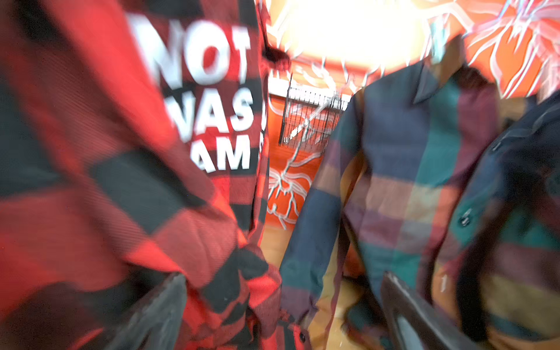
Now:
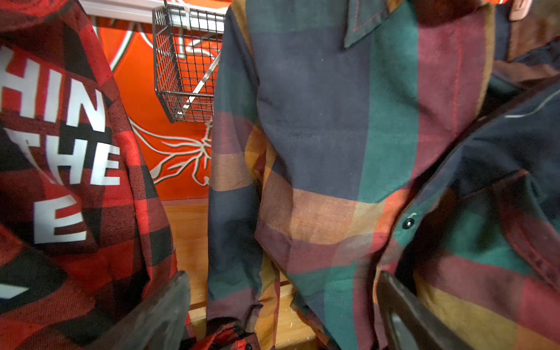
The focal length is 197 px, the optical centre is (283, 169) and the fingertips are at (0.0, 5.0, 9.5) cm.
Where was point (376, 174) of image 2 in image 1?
[429, 170]
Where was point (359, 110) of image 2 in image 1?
[421, 134]
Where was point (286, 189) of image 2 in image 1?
[367, 177]
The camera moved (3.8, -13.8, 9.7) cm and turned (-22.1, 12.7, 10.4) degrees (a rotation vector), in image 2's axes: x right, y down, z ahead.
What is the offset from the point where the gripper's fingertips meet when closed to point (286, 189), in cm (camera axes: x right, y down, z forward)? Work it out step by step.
In image 1: (367, 177)
Lens distortion: small
With the camera's turn undone = (367, 177) rotated by (22.1, -12.7, -10.4) degrees = (316, 88)
Parallax in y = 88 - 189 = -101 px
Pixels from centre = 88 - 169 = -81 px
Depth = (focal length * move down - pixels from centre * move ahead) / parallax = (197 * (-13.8) - (-81) * 9.7) / (-101) = (-2718.6 - (-785.7)) / (-101) = -1932.9 / (-101) = 19.1 cm
Right of the camera = (x - centre x) * depth / focal length = (286 - 283) * 19.1 / 197 = 0.3 cm
Down from the camera = (y - centre y) * depth / focal length = (189 - 169) * 19.1 / 197 = 1.9 cm
From the fingertips = (right, down, depth) - fingertips = (0.3, 1.9, 19.1) - (0.0, 5.0, 9.5) = (0.3, -3.1, 9.6) cm
Between the fingers? no
